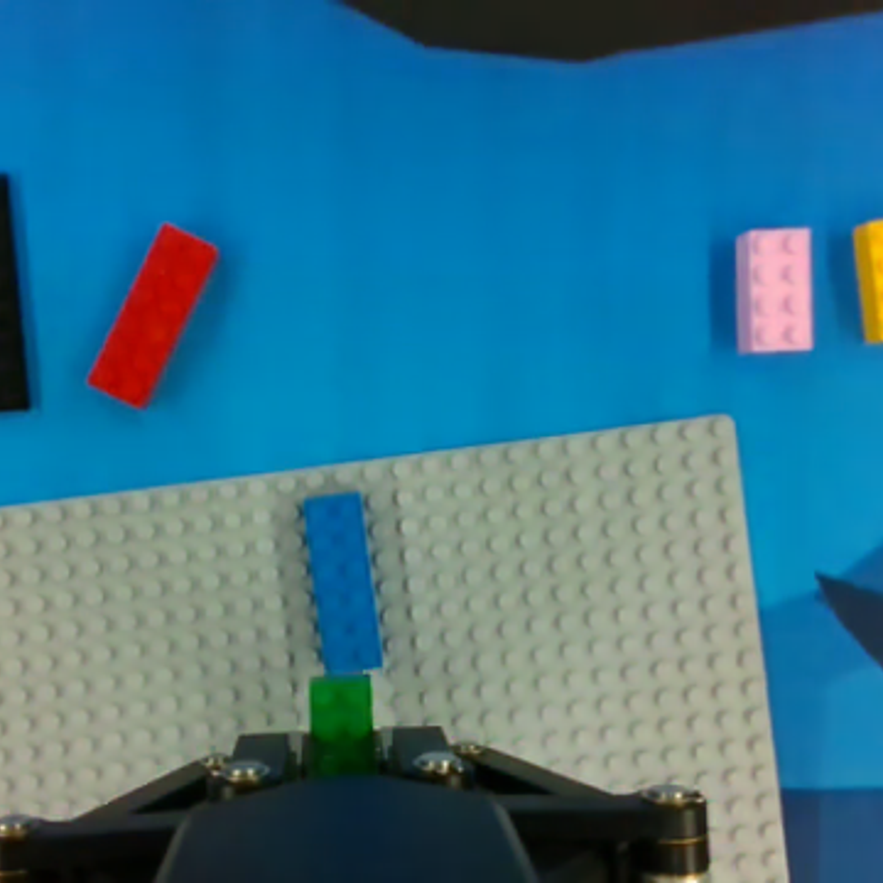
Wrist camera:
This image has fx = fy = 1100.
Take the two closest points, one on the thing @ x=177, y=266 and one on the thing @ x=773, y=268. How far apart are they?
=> 139 millimetres
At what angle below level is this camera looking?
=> 85°
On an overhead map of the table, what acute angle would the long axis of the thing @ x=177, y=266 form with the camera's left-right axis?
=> 64°
